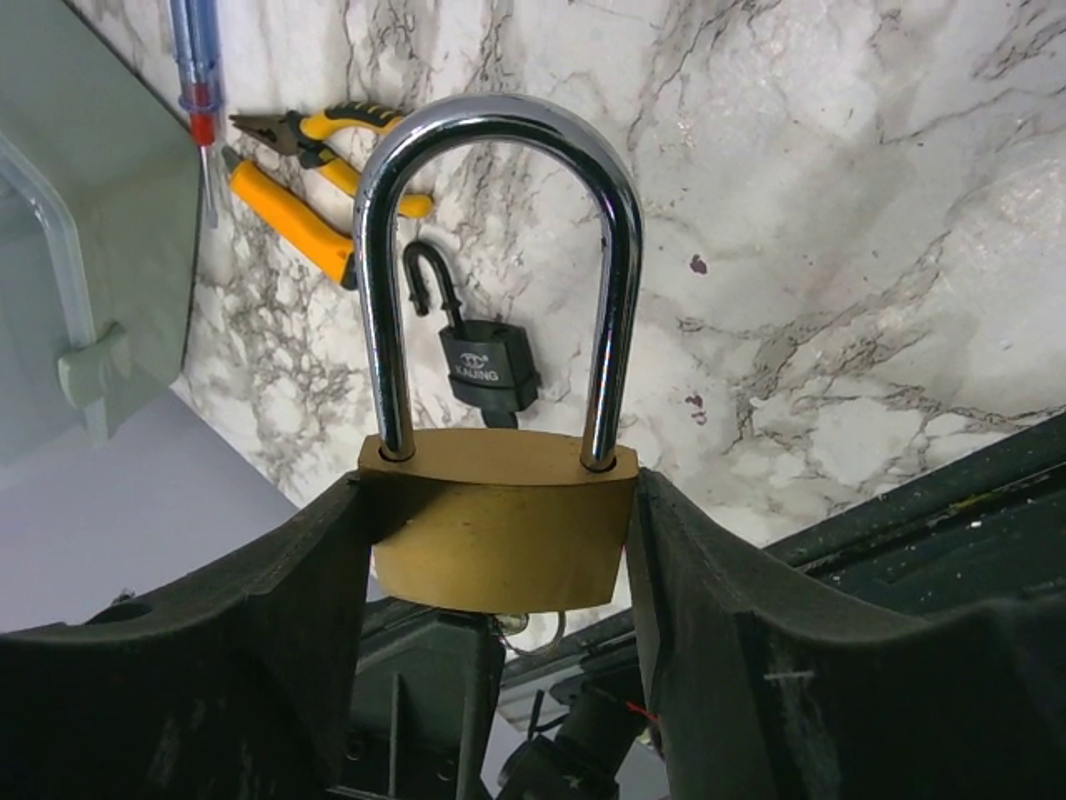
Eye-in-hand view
### With respect to the camera, is the small black padlock at (487,364) moved farther or closer when it's brought to the silver shackle?
Closer.

### i want the brass padlock at (500,542) where the silver shackle at (620,267) is. how far left/right, up/down and forward/back in camera terms? In centimetres, please.
Right: 2.1 centimeters, then up: 5.0 centimeters, then back: 3.0 centimeters.

### Does the brass padlock at (500,542) come in narrower than 2.3 centimeters? Answer yes or no.
No.

